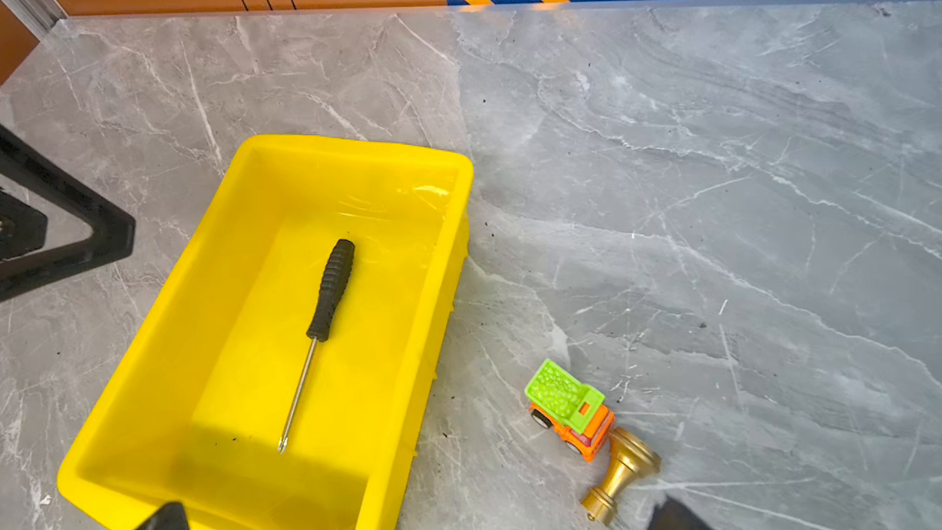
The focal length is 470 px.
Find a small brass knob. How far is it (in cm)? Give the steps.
Location: (636, 464)
Edge pixels: (603, 523), (640, 439)
Size in pixels = sqrt((640 - 603)^2 + (523 - 439)^2) = 92 px
Physical size: about 4.6 cm
Distance from the camera = focal length * physical size / size in pixels = 470 * 4.6 / 92 = 23.5 cm
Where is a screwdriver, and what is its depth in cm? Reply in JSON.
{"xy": [341, 259], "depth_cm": 35.1}
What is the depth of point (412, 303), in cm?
34.2
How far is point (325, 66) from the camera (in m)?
0.501
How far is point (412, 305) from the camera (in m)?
0.341
